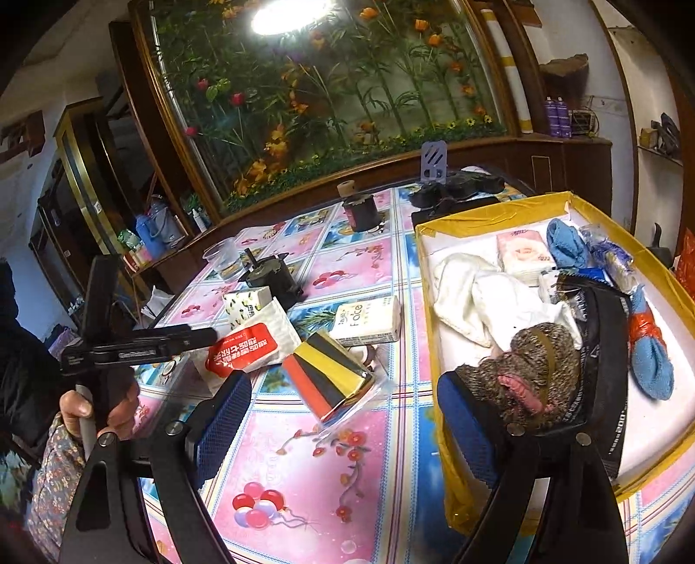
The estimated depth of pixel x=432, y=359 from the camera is 16.3 cm.
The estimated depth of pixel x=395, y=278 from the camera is 32.0 cm.
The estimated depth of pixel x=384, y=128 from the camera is 117.4 cm.
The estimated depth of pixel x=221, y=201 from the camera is 150.8 cm.
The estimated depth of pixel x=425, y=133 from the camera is 114.3 cm.
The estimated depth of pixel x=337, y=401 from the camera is 18.9 cm.
